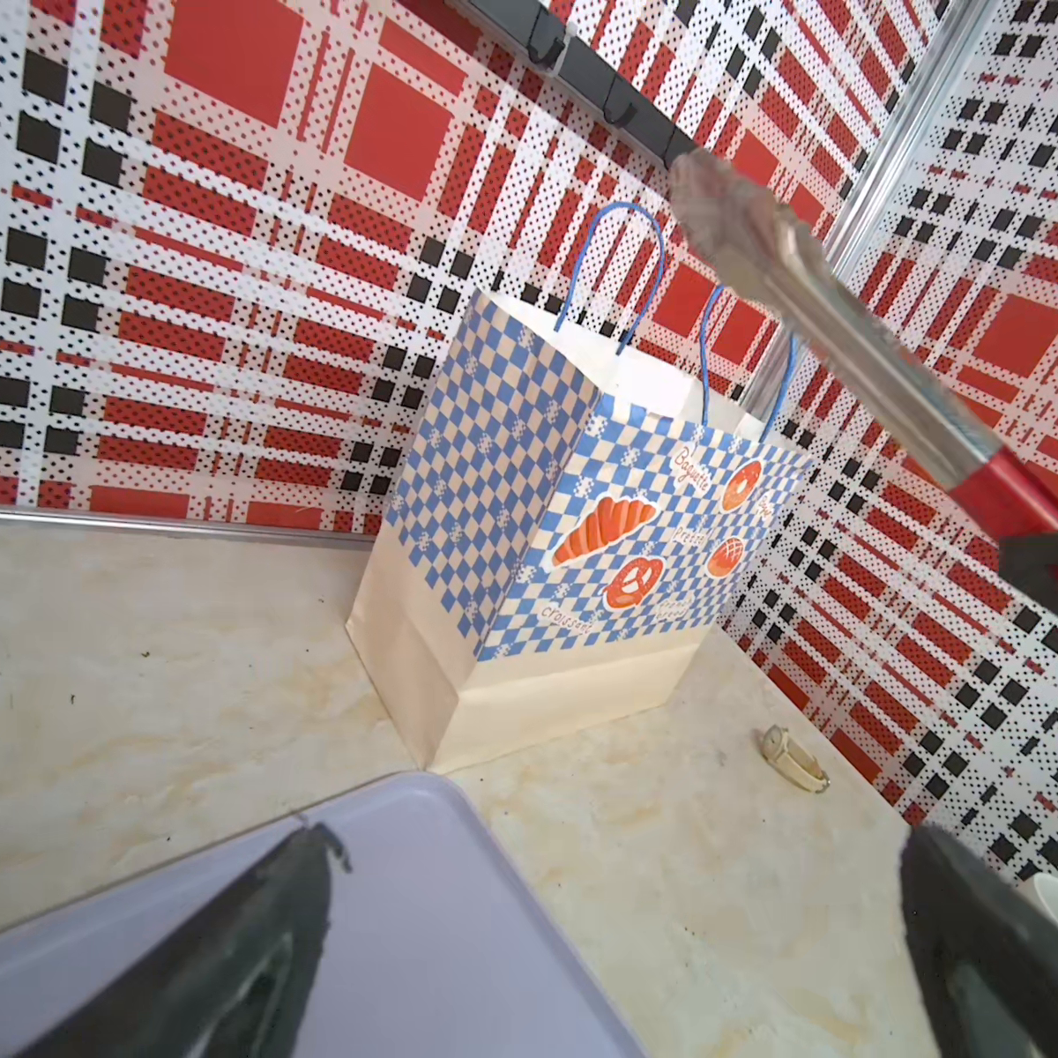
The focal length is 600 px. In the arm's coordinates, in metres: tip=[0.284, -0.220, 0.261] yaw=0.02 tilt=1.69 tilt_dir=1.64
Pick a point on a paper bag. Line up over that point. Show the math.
Paper bag: at (490, 476)
Going straight down, the gripper lands: below the picture
Error right in the picture ≈ -0.058 m
Error up in the picture ≈ 0.290 m
Picture right, in the arm's axes = (cos(yaw), sin(yaw)) = (cos(0.02), sin(0.02)) = (1.000, 0.020)
Picture up, in the arm's axes = (-sin(yaw), cos(yaw)) = (-0.020, 1.000)
Move = error right × picture right + error up × picture up = -0.058 × (1.000, 0.020) + 0.290 × (-0.020, 1.000) = (-0.064, 0.289) m
Goal = tip + move = (0.284, -0.220) + (-0.064, 0.289) = (0.220, 0.069) m
Distance to move = √((-0.064)² + 0.289²) = 0.296 m
Lined up already (within 0.02 m)? 0.296 ≥ 0.02, so no
